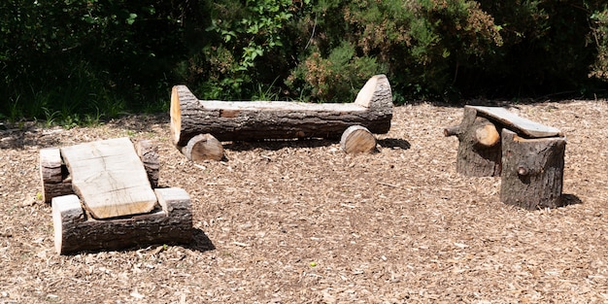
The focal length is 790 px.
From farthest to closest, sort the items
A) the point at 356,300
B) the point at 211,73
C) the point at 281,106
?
the point at 211,73
the point at 281,106
the point at 356,300

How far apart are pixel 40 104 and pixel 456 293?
5214 mm

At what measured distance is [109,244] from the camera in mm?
4824

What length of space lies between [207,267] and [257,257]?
0.35 m

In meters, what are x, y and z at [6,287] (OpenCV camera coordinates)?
(-1.68, 0.77, 4.47)

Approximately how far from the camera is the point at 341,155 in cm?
717

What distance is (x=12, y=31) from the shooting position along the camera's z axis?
8453 mm

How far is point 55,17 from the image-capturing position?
860cm

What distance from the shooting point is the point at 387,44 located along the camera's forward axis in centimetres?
897

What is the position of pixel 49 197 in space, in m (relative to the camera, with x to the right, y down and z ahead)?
(-1.79, 0.32, 5.56)

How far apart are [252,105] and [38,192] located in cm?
202

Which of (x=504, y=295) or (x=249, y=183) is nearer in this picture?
(x=504, y=295)

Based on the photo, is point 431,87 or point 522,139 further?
point 431,87

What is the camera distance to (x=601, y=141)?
7.84 m

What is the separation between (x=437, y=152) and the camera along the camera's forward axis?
740cm

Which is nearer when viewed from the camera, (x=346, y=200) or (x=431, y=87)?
(x=346, y=200)

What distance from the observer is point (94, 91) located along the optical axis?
8.68 metres

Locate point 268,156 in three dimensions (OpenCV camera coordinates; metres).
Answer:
(-0.31, 0.04, 7.02)

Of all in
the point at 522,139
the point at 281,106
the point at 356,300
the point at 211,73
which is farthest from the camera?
the point at 211,73

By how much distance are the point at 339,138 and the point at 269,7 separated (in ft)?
7.57

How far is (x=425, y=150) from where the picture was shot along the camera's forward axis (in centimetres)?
749

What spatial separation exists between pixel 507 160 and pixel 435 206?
63 cm

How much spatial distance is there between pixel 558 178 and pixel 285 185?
2105 millimetres
